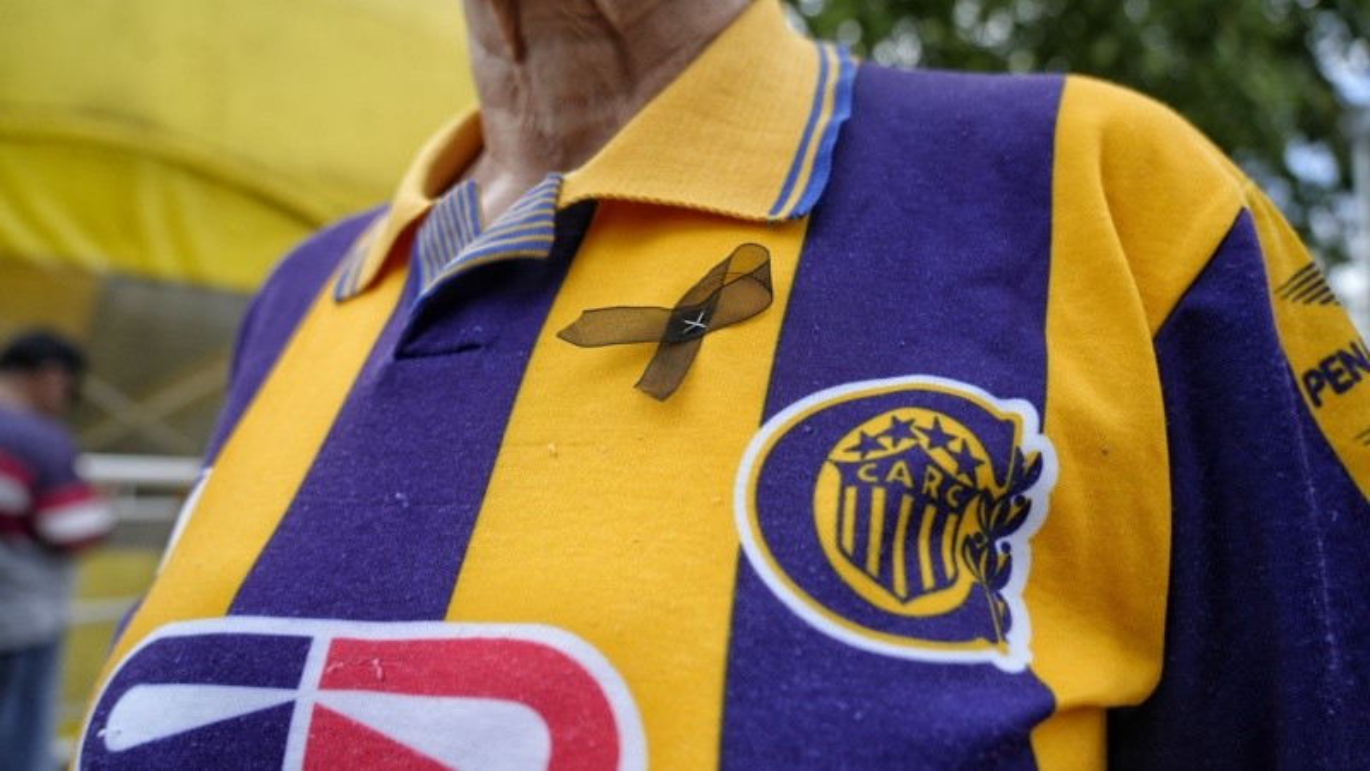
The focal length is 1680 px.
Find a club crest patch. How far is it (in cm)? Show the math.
Location: (899, 518)
Endpoints: (742, 463), (1030, 562)
Size in the image = sqrt((1030 - 742)^2 + (562 - 463)^2) = 305 px
True size: about 8.2 cm
Depth = focal length * true size / size in the image = 1680 * 8.2 / 305 = 45.2 cm
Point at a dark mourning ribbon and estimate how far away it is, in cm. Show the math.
Location: (684, 319)
Endpoints: (581, 346), (769, 276)
Size in the image = sqrt((769 - 581)^2 + (346 - 276)^2) = 201 px
True size: about 5.8 cm
Depth = focal length * true size / size in the image = 1680 * 5.8 / 201 = 48.5 cm
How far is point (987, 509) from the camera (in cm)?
45.7
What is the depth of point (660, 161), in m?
0.53
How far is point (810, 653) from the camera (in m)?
0.43
